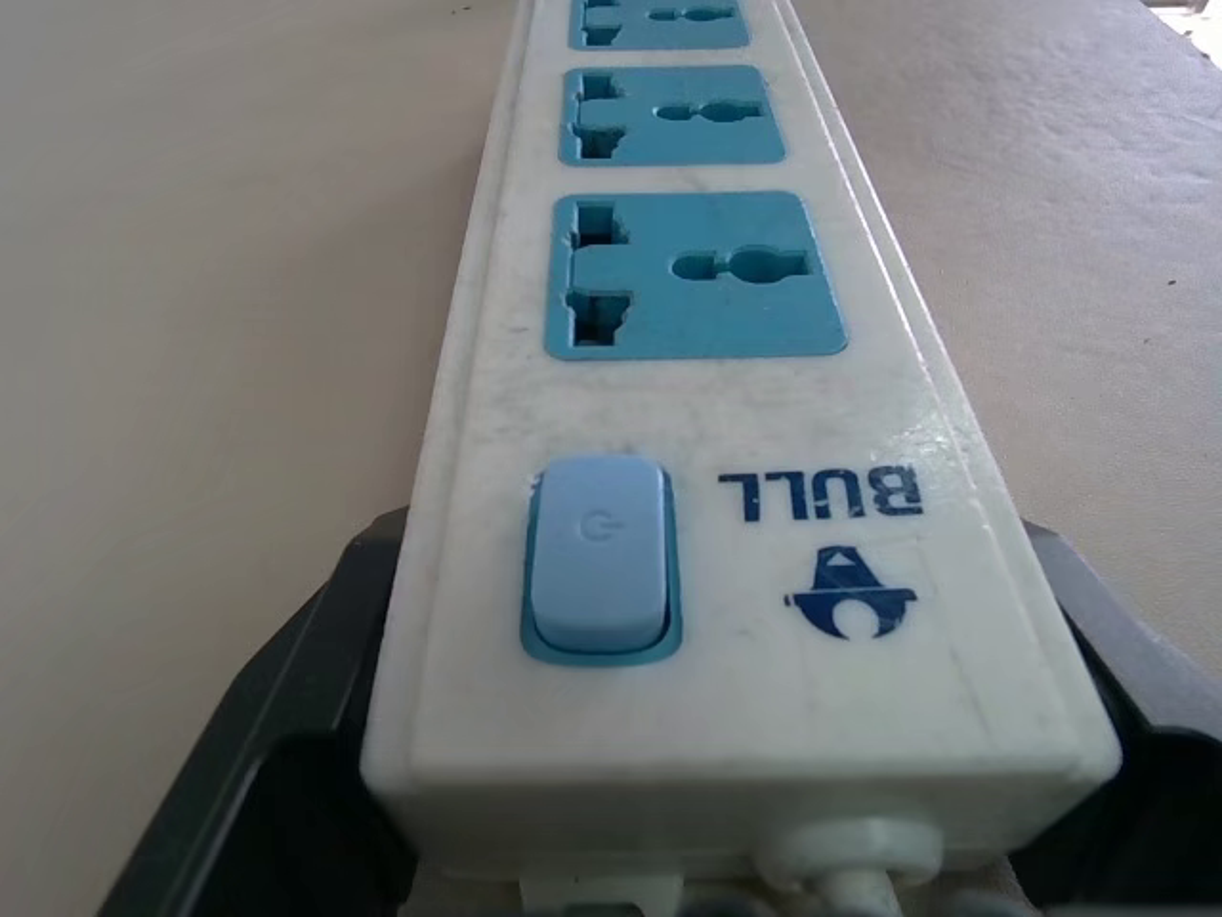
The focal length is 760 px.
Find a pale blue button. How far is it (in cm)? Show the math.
Location: (600, 516)
Edge pixels: (533, 554), (665, 554)
Span in the image = 665 − 533 = 132 px
Real span ≈ 1.1 cm
Distance = focal length × real span / span in the image = 760 × 1.1 / 132 = 6.3 cm
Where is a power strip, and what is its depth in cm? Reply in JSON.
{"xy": [722, 621], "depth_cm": 6.0}
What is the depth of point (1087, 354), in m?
0.130
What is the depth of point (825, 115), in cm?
11.3
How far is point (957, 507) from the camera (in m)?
0.065
